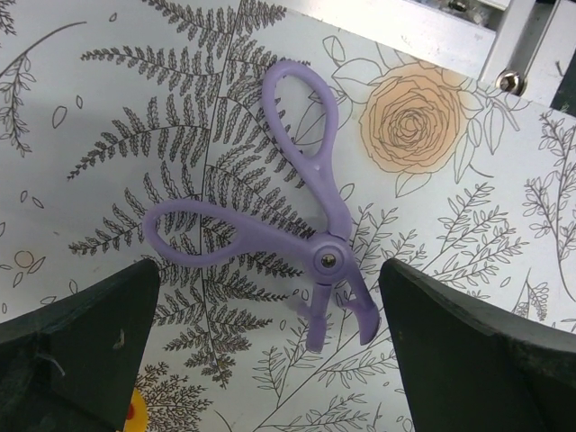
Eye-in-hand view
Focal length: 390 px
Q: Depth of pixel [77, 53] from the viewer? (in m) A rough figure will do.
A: 0.13 m
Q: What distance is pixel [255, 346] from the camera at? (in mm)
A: 169 mm
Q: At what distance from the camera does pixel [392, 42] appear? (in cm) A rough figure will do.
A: 16 cm
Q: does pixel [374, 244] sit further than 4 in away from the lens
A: Yes
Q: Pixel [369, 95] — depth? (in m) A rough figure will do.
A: 0.14 m
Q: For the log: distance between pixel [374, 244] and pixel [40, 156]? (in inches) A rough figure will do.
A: 5 in
